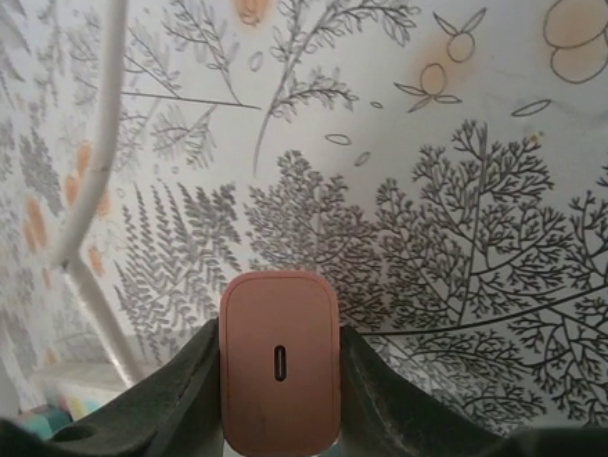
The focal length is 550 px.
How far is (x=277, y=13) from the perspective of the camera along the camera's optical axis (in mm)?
152

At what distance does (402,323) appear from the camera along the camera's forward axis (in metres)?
0.144

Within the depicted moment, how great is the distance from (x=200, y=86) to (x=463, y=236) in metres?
0.110

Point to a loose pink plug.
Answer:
(279, 381)

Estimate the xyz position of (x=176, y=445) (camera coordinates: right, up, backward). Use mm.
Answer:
(-19, -33, -80)

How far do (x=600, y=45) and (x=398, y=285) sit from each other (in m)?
0.071

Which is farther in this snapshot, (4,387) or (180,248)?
(4,387)

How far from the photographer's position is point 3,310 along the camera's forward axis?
65.7cm

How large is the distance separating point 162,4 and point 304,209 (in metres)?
0.094

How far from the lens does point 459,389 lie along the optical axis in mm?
135

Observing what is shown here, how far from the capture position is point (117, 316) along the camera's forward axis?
0.324m

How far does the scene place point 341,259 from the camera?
6.17 inches

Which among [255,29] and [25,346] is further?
[25,346]

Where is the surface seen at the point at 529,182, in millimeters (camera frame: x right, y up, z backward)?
(44, 9, -109)

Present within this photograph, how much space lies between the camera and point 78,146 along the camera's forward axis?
29.7cm

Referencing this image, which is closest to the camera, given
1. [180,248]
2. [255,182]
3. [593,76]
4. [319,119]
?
[593,76]

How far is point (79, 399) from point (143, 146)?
0.596 feet

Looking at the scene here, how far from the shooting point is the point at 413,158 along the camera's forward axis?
129 mm
